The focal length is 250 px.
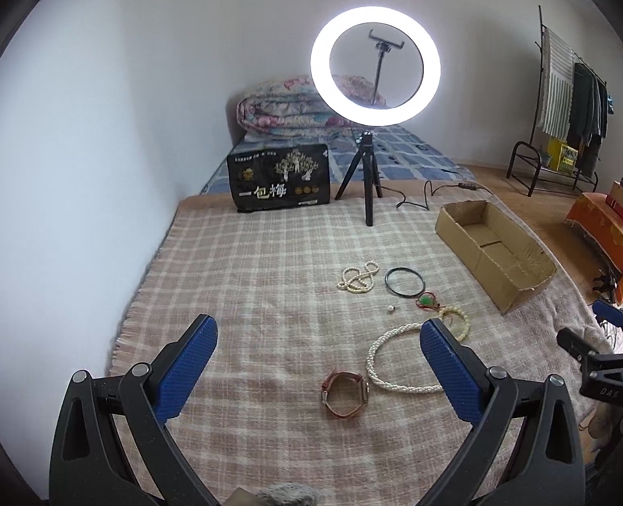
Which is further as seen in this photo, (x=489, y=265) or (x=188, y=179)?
(x=188, y=179)

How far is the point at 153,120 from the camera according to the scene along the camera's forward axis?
1.454 feet

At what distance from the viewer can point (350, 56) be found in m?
1.23

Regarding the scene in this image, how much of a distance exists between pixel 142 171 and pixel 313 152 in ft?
1.29

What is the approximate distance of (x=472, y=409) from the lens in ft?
0.18

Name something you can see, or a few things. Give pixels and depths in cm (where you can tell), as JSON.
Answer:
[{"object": "small bead strand", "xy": [358, 277]}, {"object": "checked blanket", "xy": [255, 284], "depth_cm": 40.6}, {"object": "black bangle", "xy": [405, 281]}, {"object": "wall", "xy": [74, 156]}, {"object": "black printed bag", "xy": [280, 184], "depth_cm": 55.8}, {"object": "white pearl necklace", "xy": [390, 358]}]

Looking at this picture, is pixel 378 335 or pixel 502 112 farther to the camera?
pixel 502 112

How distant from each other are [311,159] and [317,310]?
0.35m

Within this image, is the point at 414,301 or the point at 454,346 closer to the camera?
the point at 454,346

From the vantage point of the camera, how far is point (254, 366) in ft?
0.97

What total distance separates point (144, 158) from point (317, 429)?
1.945 ft

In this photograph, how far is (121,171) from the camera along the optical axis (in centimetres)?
35.5

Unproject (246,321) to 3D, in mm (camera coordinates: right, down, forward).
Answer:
(-98, 102, 352)

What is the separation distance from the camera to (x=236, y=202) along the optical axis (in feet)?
1.86

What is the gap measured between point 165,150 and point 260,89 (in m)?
0.68

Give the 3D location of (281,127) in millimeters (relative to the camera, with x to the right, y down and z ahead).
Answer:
(-149, -614, 1094)

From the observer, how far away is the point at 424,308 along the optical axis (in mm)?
352

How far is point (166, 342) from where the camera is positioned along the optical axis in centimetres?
31.7
